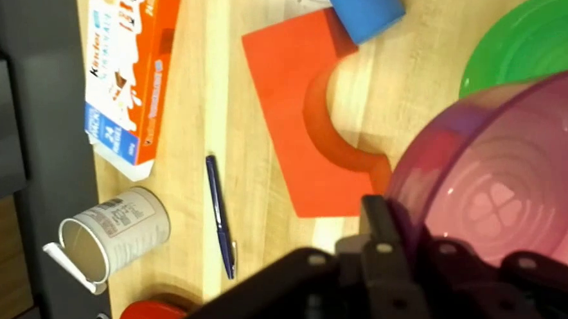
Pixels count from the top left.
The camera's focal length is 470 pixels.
> Which has the lower depth value, the red arch-shaped block at column 285, row 124 or the chocolate box at column 128, row 54?
the red arch-shaped block
> What's the camera's distance to the can at column 118, row 231 (cm)?
about 51.5 cm
> Next: pixel column 158, row 236 or pixel column 195, row 5, which is closer to the camera?
pixel column 195, row 5
